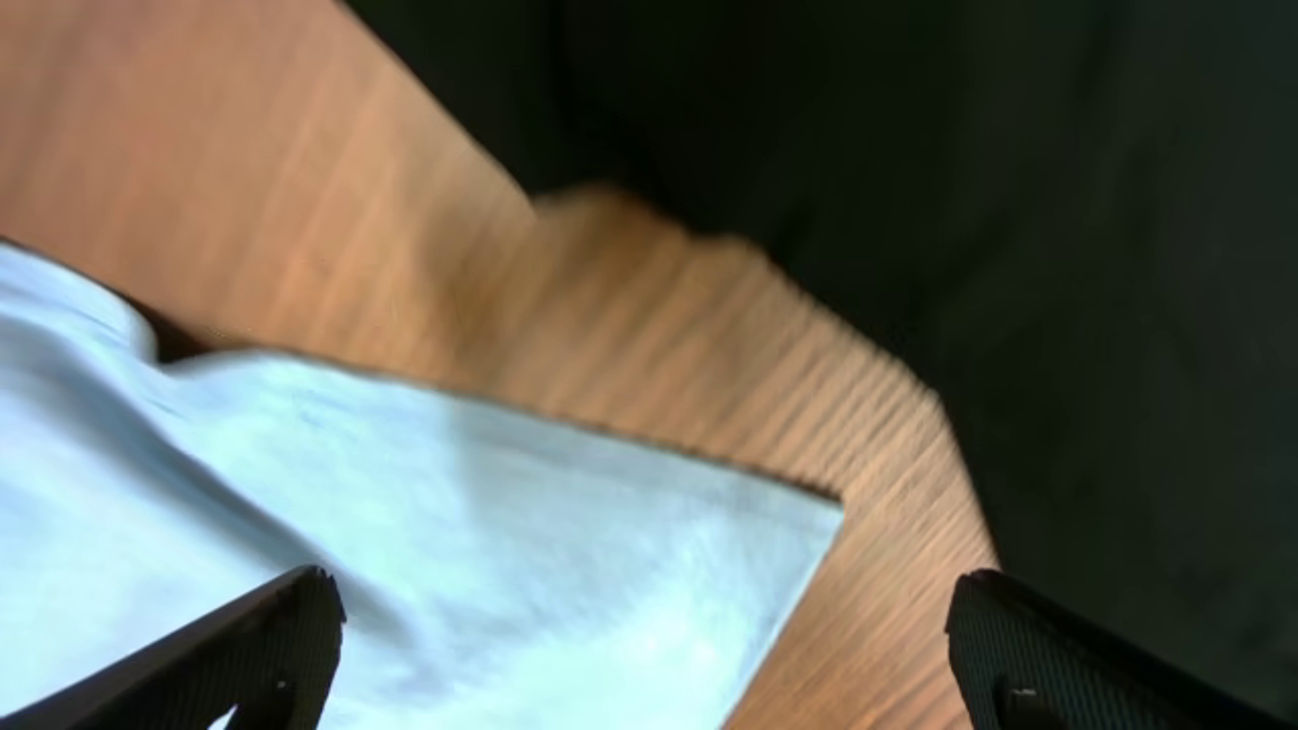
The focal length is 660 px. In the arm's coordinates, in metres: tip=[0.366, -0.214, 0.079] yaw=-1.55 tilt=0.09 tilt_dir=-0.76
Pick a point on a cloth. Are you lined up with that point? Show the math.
Cloth: at (570, 566)
Going straight down, the gripper lands at: (625, 382)
Offset right in the picture ≈ -0.016 m
Offset up in the picture ≈ -0.058 m
Picture right, in the arm's axes = (cos(yaw), sin(yaw)) = (cos(-1.55), sin(-1.55)) = (0.021, -1.000)
Picture up, in the arm's axes = (-sin(yaw), cos(yaw)) = (1.000, 0.021)
Move = offset right × picture right + offset up × picture up = -0.016 × (0.021, -1.000) + (-0.058) × (1.000, 0.021) = (-0.058, 0.015) m
Target = tip + move = (0.366, -0.214) + (-0.058, 0.015) = (0.308, -0.199) m
Length of the move = √((-0.058)² + 0.015²) = 0.060 m
Lined up (within 0.02 m)? 0.060 ≥ 0.02, so no
